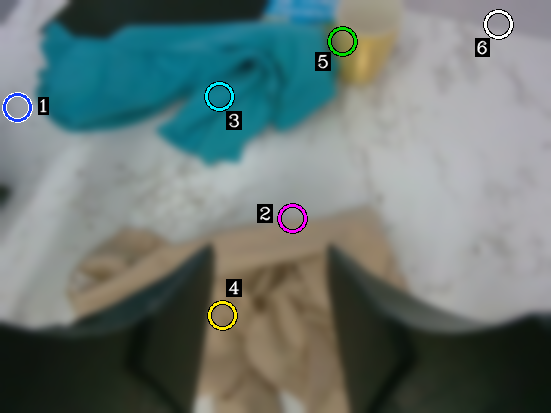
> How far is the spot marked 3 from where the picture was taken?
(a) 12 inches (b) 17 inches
(b) 17 inches
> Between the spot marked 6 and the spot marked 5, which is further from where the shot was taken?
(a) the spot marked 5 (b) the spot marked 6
(b) the spot marked 6
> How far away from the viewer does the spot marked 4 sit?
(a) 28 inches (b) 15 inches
(b) 15 inches
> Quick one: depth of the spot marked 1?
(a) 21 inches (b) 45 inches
(a) 21 inches
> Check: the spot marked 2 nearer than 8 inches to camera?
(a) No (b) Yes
(a) No
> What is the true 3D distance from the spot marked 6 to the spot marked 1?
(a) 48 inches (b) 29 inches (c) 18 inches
(b) 29 inches
